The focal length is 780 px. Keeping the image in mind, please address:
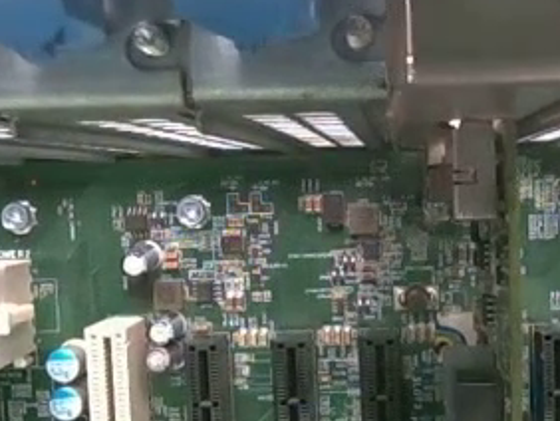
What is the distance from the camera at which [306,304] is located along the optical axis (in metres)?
0.19

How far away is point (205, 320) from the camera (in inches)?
7.55

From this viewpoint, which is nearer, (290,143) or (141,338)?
(290,143)

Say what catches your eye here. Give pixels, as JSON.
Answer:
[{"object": "gpu", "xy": [511, 348]}]

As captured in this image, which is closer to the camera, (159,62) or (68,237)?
(159,62)

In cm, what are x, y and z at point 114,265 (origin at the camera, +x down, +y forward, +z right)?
(1.3, 19.5, -3.9)

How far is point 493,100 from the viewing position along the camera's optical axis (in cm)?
8.4

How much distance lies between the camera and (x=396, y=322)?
185 millimetres

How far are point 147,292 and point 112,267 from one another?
0.034 feet

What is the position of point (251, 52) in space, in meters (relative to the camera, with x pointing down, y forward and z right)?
(-0.015, 0.079, -0.003)

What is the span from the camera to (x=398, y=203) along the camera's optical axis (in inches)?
7.26

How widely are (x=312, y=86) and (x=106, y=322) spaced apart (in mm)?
124

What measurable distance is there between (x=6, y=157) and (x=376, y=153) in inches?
3.10

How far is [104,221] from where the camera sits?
19.5 cm

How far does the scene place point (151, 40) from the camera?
0.261ft

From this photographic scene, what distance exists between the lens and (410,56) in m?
0.08

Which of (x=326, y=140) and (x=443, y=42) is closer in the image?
(x=443, y=42)

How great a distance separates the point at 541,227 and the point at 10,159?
0.12 m
